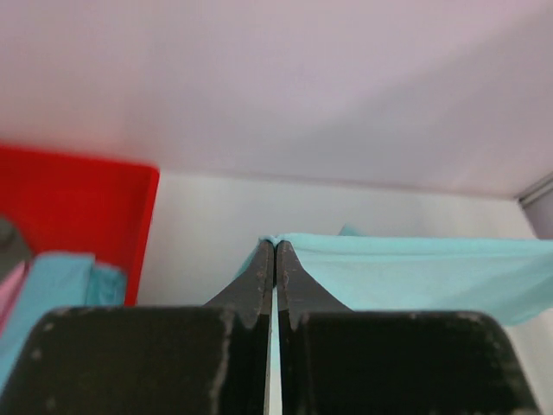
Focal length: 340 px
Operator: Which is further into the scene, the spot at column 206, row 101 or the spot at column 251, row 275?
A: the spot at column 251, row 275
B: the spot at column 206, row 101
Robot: B
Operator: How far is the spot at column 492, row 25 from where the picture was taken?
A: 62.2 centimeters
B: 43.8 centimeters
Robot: B
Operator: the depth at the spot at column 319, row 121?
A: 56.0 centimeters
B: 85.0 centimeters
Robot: A
